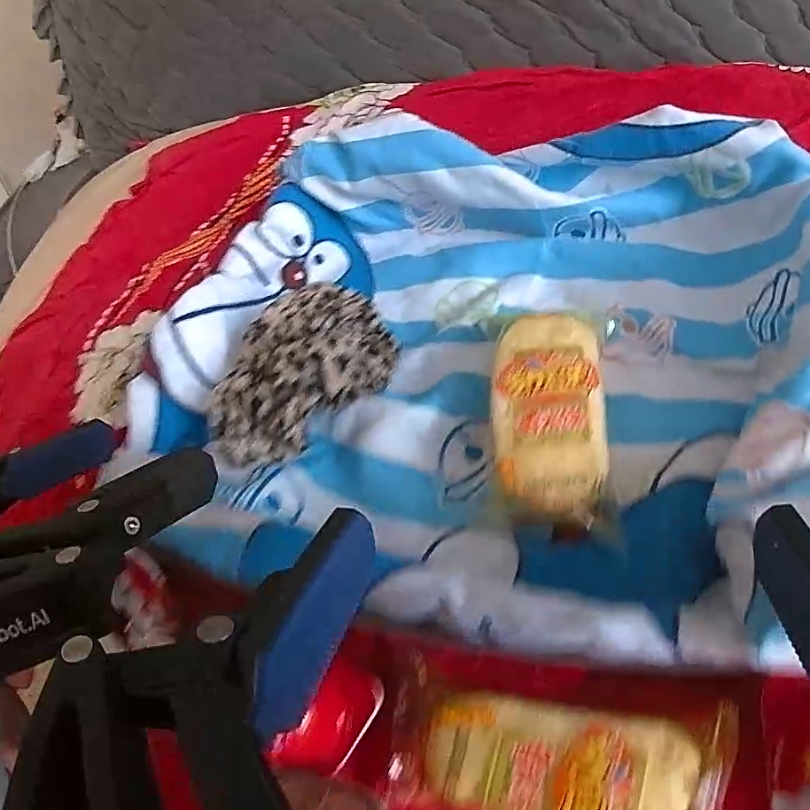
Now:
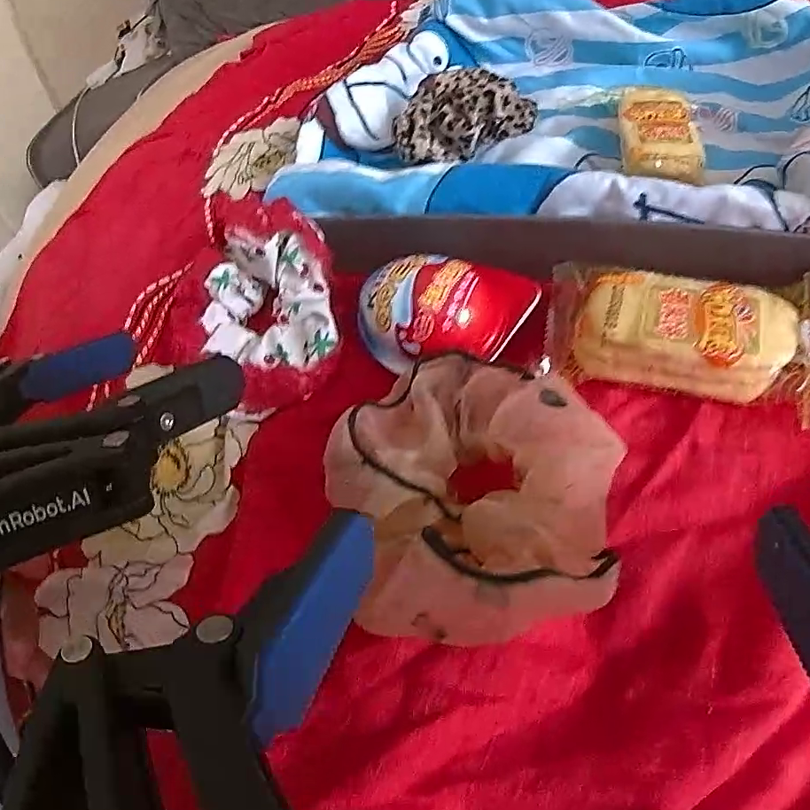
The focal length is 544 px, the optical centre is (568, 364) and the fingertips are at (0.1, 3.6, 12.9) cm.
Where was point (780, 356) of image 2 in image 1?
out of view
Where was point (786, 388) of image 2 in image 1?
out of view
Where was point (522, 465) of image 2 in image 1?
out of view
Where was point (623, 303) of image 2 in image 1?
[467, 756]
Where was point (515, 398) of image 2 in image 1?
out of view
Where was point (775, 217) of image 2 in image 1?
[676, 659]
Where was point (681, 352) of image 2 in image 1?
out of view
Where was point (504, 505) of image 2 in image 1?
out of view
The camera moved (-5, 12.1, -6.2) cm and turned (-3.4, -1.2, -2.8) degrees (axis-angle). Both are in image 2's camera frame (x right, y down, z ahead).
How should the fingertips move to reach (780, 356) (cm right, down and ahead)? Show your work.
Match in image 1: out of view, so can't triangulate
Estimated depth: about 17.4 cm
Right of the camera: about 7.1 cm
Down from the camera: about -0.3 cm
Offset = (right, down, depth) - fingertips = (7.1, -0.3, 17.4) - (0.1, 3.6, 12.9) = (7.0, -3.9, 4.5) cm
Between the fingers? no
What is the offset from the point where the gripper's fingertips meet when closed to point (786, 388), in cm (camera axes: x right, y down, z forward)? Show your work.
Match in image 1: out of view, so can't triangulate
Estimated depth: about 17.6 cm
Right of the camera: about 7.5 cm
Down from the camera: about 0.8 cm
Offset = (right, down, depth) - fingertips = (7.5, 0.8, 17.6) - (0.1, 3.6, 12.9) = (7.4, -2.8, 4.7) cm
Between the fingers? no
